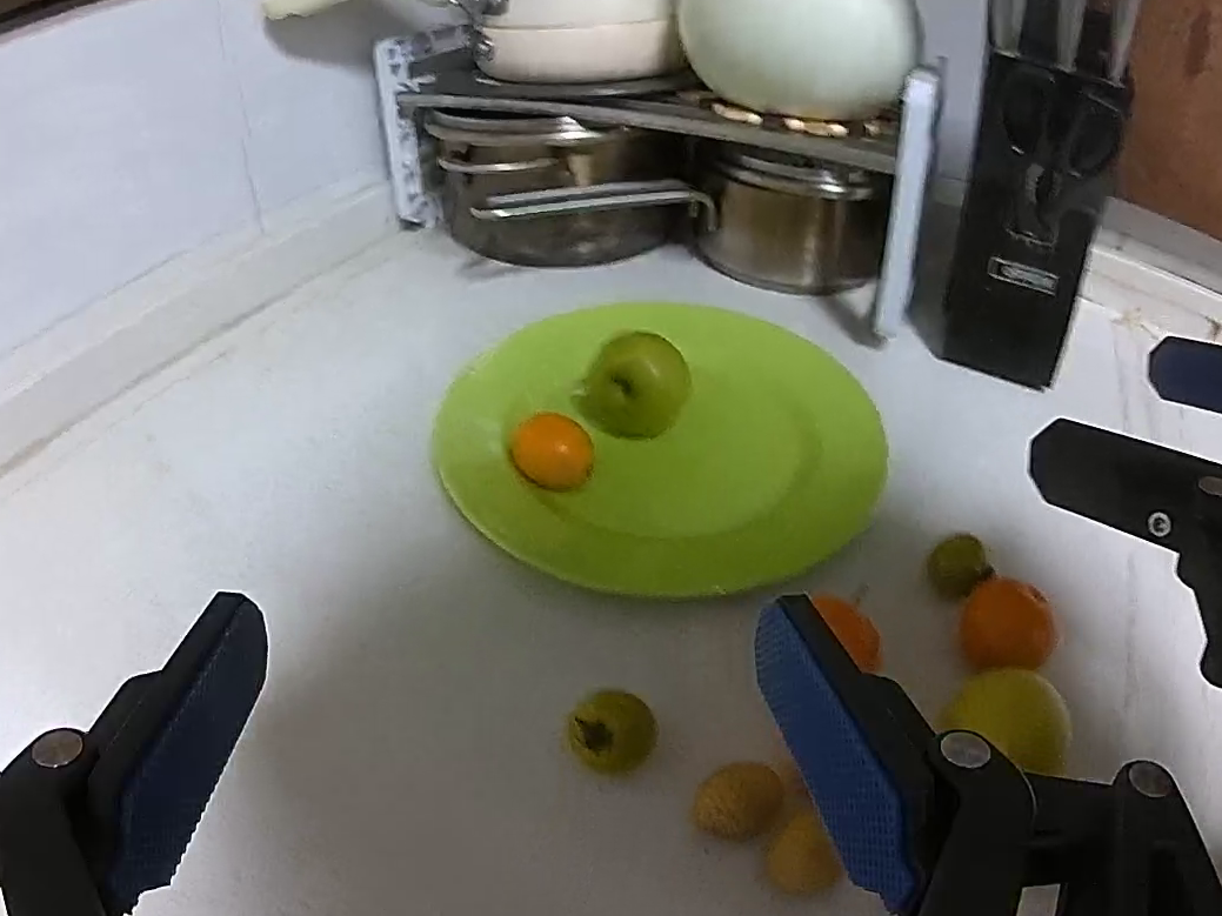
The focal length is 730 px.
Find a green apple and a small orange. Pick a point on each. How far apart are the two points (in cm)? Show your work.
Green apple: at (640, 385), depth ~ 33.7 cm
Small orange: at (552, 449), depth ~ 32.1 cm
Gap in the image plane ~ 5.2 cm
Depth gap = 33.7 - 32.1 = 1.6 cm
Total distance = sqrt(gap in the image plane**2 + depth gap**2) = sqrt(5.2**2 + 1.6**2) = 5.4 cm
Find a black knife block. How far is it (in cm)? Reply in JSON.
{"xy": [1037, 200], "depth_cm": 31.8}
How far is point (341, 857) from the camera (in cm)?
20.4
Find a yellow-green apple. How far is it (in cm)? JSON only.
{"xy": [1008, 717], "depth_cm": 17.3}
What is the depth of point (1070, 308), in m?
0.335
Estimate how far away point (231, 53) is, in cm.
43.9
